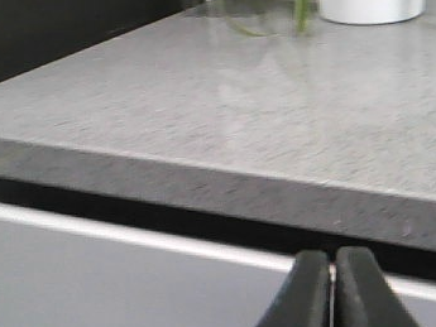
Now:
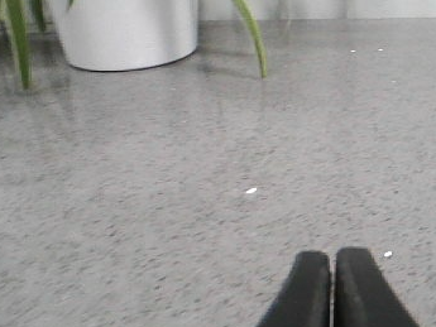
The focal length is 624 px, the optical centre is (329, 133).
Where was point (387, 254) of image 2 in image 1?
out of view
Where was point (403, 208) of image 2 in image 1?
out of view
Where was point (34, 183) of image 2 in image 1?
[332, 90]
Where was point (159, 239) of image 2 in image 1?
out of view
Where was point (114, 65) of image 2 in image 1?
[361, 19]
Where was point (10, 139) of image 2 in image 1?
[301, 63]
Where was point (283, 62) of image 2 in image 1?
out of view
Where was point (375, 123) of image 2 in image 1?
out of view
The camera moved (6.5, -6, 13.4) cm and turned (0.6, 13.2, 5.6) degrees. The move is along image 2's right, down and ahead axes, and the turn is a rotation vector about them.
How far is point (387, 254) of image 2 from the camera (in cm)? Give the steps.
Same point in image 1: out of view, so can't triangulate
Estimated depth ≈ 32.8 cm
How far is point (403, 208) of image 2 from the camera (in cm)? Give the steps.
Same point in image 1: out of view, so can't triangulate
Estimated depth ≈ 37.1 cm
